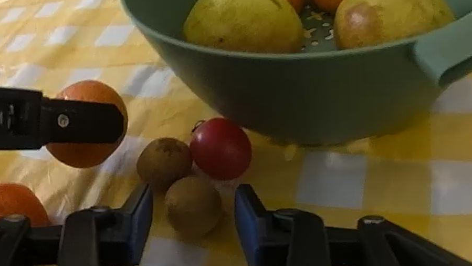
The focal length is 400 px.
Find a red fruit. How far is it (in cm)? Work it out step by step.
Position in the image: (220, 149)
Endpoints: (194, 129), (247, 169)
Apparent size = sqrt((247 - 194)^2 + (169 - 129)^2) = 66 px
Real size: about 3.1 cm
Distance = focal length * real size / apparent size = 400 * 3.1 / 66 = 18.8 cm
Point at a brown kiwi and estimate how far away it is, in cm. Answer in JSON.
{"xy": [193, 207], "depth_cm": 15.9}
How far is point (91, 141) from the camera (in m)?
0.161
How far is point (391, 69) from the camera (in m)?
0.115
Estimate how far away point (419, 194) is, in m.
0.150
